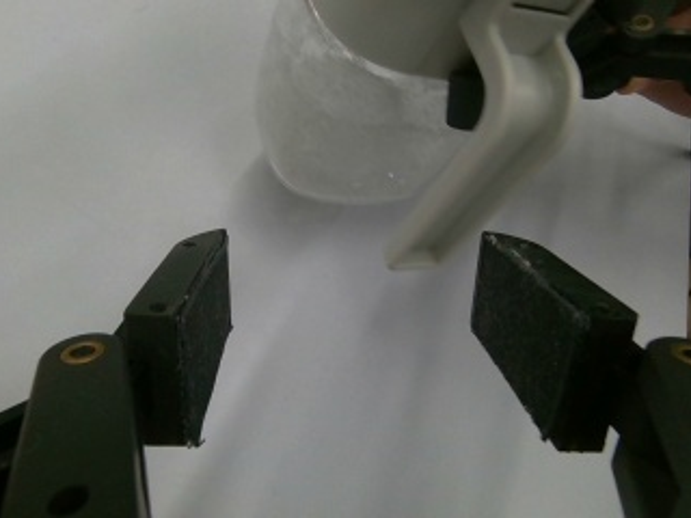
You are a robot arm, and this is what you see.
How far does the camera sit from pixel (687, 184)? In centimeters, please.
~34.0 cm
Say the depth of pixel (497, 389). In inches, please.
~8.4 in
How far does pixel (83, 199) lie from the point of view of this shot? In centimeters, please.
~18.7 cm
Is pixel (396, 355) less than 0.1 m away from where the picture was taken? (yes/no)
no
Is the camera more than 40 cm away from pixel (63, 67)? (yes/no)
no
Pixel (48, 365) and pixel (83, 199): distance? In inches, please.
~5.8 in
